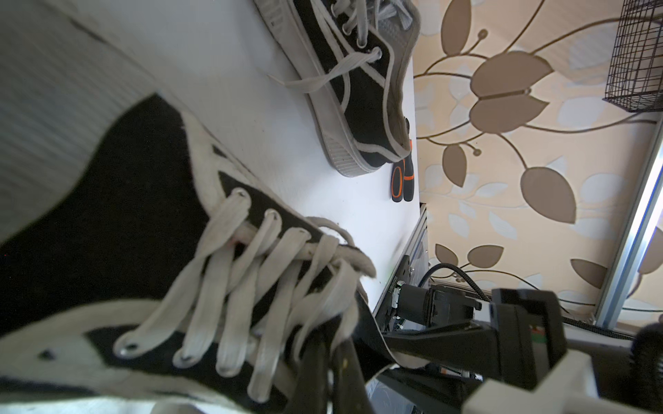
In the real scene, pixel x=529, y=183 and pixel x=490, y=78 are separated by 240 mm, point to point.
How much farther pixel x=503, y=239 is than pixel x=529, y=183 from the camera: 82 mm.
In the depth comparison of pixel x=490, y=78 and pixel x=305, y=318, the closer one is pixel x=305, y=318.
In the depth comparison of pixel x=485, y=241 and pixel x=549, y=210, the closer one is pixel x=549, y=210.
The real-world distance between pixel x=545, y=279 and pixel x=503, y=239 is approximately 140 mm.
